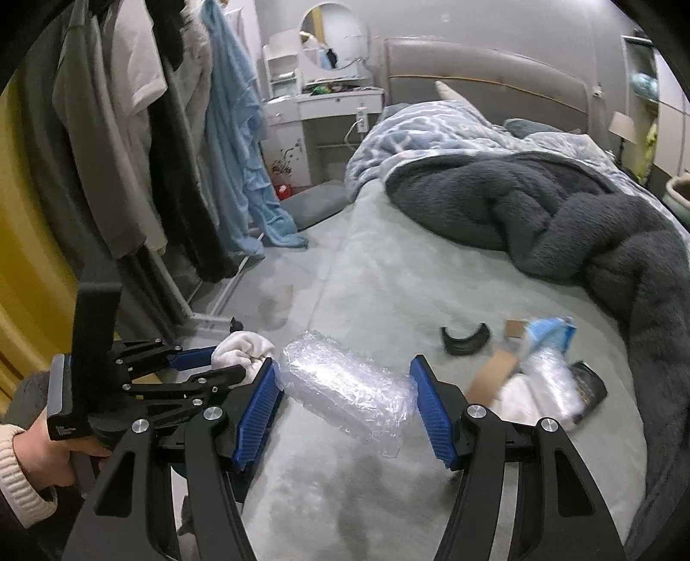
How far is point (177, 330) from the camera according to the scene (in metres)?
0.875

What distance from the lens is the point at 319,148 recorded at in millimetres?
1634

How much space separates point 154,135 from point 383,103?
1256 millimetres

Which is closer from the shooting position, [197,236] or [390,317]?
[390,317]

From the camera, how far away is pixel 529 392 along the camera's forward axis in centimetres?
15.8

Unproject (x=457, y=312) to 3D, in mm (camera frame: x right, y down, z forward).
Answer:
(126, 24, 276)

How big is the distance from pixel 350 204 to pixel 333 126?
0.581 metres

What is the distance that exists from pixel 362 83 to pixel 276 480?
1.850 metres

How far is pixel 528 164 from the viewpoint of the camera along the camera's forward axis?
334 millimetres

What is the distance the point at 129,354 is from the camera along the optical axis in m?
0.172

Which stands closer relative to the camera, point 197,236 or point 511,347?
point 511,347

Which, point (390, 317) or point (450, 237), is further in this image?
point (450, 237)

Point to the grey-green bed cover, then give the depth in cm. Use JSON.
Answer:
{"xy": [387, 280], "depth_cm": 33.4}

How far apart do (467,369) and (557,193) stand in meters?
0.332

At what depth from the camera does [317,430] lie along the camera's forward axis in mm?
204

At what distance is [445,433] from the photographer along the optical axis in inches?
2.73

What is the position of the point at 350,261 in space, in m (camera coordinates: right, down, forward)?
(0.009, -0.044, 0.390)

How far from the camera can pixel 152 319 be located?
2.428 ft
